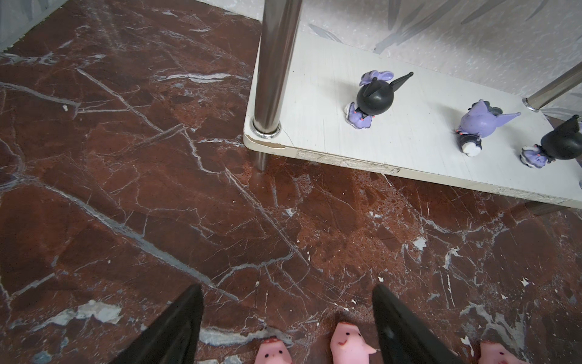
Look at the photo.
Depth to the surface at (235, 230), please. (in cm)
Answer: 21.6 cm
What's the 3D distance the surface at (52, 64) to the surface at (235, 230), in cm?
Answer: 30.1 cm
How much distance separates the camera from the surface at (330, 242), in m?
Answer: 0.235 m
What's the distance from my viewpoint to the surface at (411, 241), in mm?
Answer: 260 mm
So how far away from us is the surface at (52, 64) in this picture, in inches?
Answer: 9.9 in
